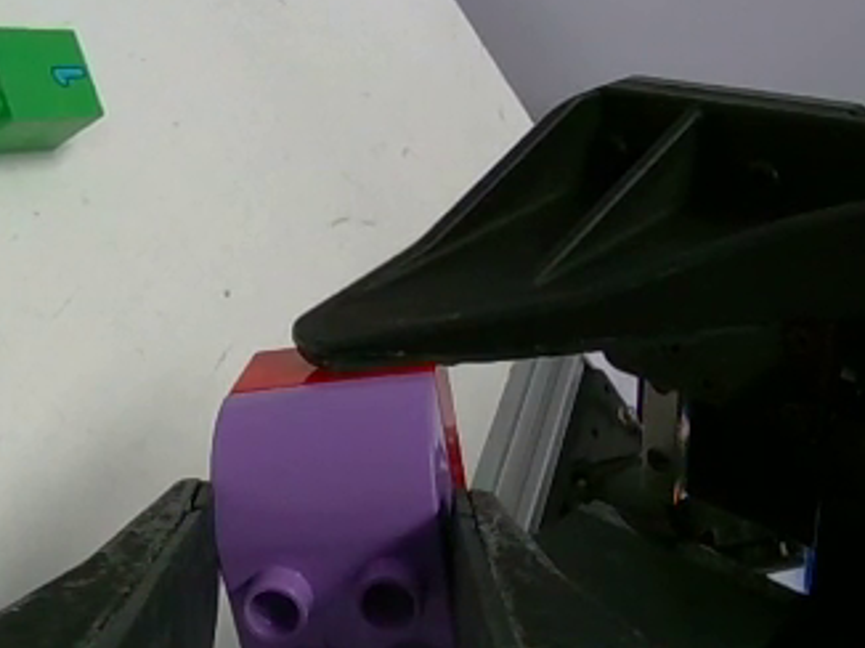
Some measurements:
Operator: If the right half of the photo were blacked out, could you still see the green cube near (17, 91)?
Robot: yes
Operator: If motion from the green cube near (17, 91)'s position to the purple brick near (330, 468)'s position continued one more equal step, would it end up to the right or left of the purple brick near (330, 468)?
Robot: right
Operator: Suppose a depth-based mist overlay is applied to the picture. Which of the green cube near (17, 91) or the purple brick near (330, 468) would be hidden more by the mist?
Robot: the green cube
